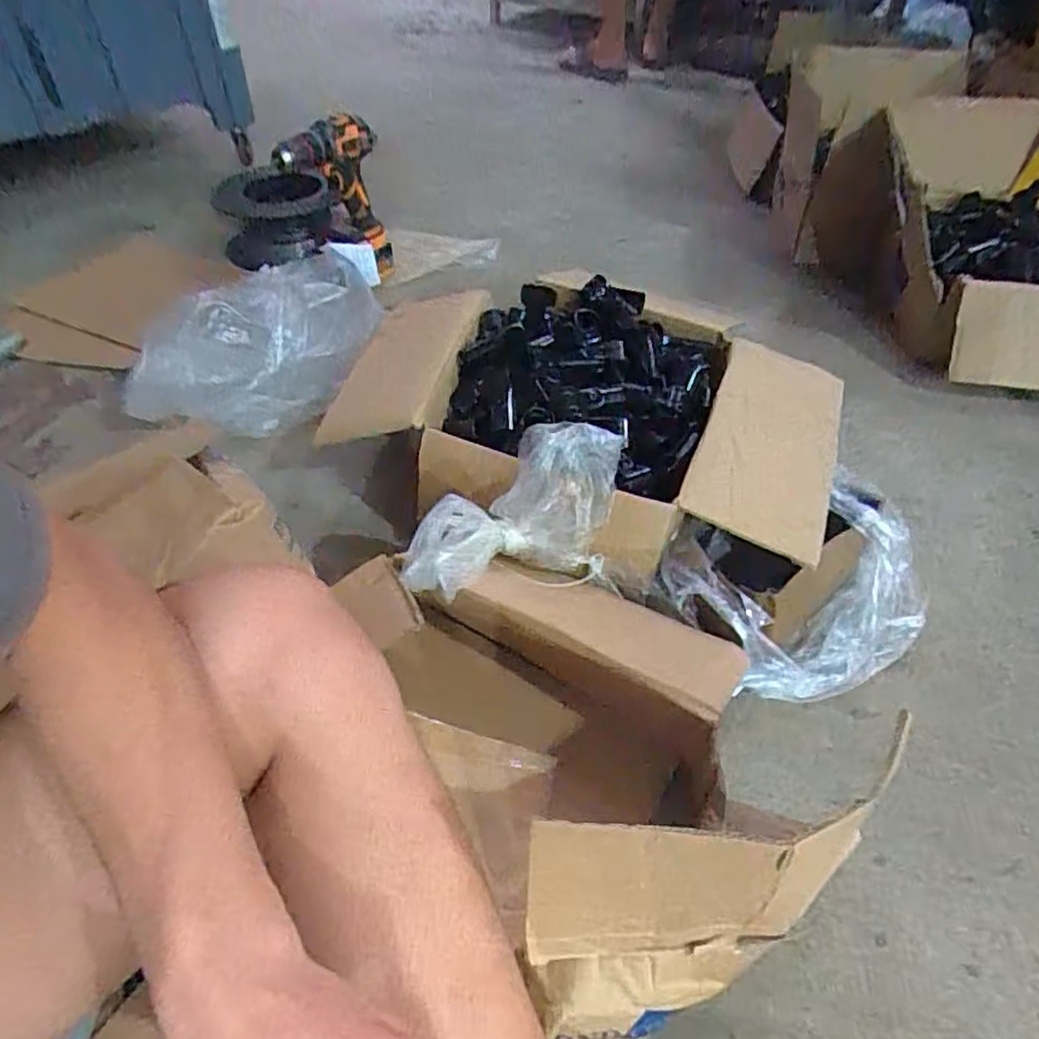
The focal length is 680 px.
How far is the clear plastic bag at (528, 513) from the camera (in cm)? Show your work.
Opposite edges: (401, 565), (604, 565)
Physical span ≈ 18.7 cm
Span in the image = 604 − 401 = 203 px
Depth = focal length × physical span / span in the image = 680 × 18.7 / 203 = 62.6 cm
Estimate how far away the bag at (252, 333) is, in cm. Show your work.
Opposite edges: (122, 402), (382, 311)
Physical span ≈ 35.8 cm
Span in the image = √((382 − 122)² + (402 − 311)²) = 275 px
Depth = focal length × physical span / span in the image = 680 × 35.8 / 275 = 88.5 cm
